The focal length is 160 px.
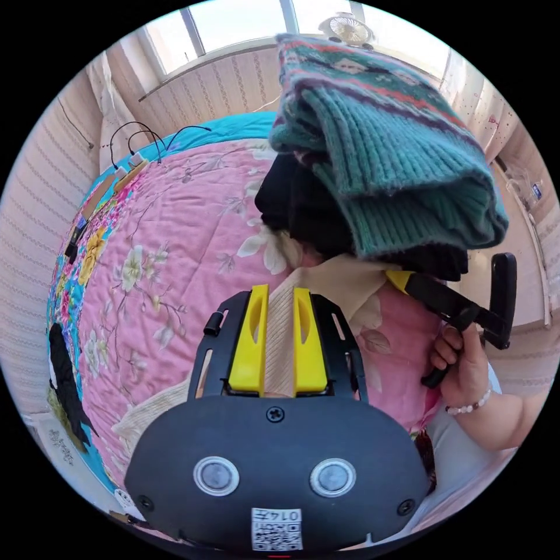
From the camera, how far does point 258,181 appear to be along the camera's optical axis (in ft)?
0.97

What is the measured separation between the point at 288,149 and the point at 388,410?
344mm

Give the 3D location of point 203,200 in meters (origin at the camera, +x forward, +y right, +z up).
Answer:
(0.302, -0.167, 0.182)

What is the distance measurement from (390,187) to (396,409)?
10.75 inches

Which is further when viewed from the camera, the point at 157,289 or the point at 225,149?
the point at 225,149

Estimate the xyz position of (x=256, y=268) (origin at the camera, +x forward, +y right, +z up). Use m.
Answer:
(0.244, -0.038, 0.027)

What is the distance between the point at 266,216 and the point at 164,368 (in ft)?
1.01

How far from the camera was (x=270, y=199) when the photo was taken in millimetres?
193

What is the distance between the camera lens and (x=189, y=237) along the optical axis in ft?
0.92

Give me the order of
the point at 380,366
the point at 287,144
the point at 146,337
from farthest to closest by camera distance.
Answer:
1. the point at 146,337
2. the point at 380,366
3. the point at 287,144

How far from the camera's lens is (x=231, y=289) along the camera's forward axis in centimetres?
24.1

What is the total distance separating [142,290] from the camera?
0.853 feet

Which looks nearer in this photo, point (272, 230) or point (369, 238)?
point (369, 238)

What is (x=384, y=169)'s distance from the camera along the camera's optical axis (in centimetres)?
7.9

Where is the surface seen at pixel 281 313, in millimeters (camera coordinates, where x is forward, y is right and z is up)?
(205, -1, -34)

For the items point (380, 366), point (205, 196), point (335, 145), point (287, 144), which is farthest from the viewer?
point (205, 196)

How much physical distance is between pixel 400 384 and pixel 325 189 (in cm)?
26.6

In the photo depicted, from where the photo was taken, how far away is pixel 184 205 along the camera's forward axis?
30.6cm

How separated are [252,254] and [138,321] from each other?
261 mm

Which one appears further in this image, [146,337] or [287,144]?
[146,337]

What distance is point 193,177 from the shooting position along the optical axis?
331 mm

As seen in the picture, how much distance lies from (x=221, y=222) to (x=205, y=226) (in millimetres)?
35

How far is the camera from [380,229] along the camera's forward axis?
103mm
